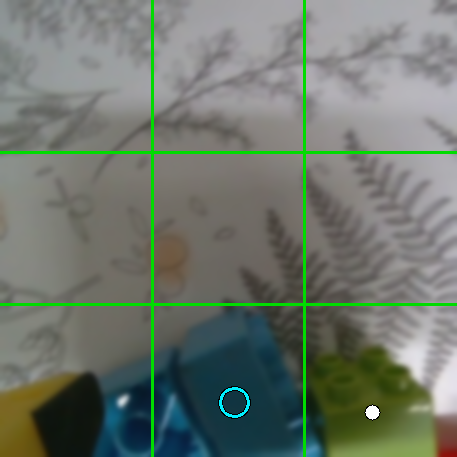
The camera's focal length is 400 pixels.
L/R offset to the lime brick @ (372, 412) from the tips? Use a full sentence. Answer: The off-center distance of the lime brick @ (372, 412) from the gripper centerline is 0.026m to the right.
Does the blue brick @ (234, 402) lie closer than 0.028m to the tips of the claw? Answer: Yep.
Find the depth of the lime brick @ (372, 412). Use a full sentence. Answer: The distance between the lens and the lime brick @ (372, 412) is 0.113m.
